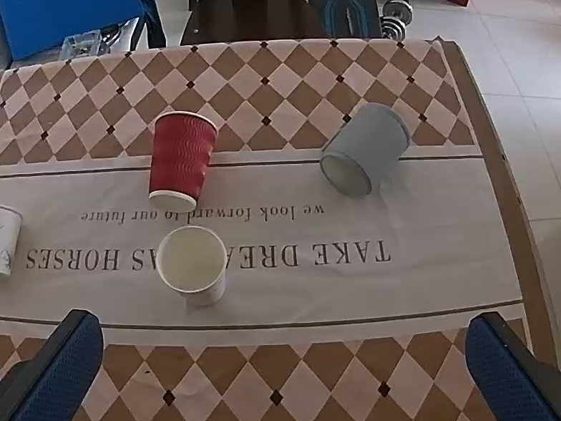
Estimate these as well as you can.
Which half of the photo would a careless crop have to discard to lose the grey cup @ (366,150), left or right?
right
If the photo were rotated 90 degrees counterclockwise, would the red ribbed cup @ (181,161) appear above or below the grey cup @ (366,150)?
below
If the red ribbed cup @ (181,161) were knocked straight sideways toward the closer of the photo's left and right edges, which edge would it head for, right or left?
left
